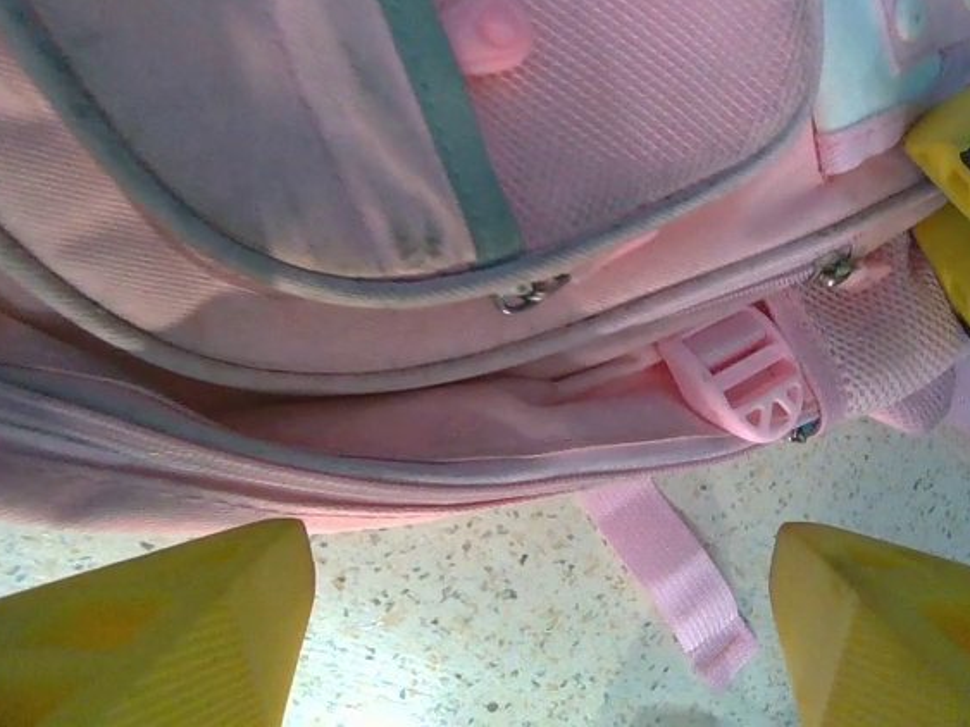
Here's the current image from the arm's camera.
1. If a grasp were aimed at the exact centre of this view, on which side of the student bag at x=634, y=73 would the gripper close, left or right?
left
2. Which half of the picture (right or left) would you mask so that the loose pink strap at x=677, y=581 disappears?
right
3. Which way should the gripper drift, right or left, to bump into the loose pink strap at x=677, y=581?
right
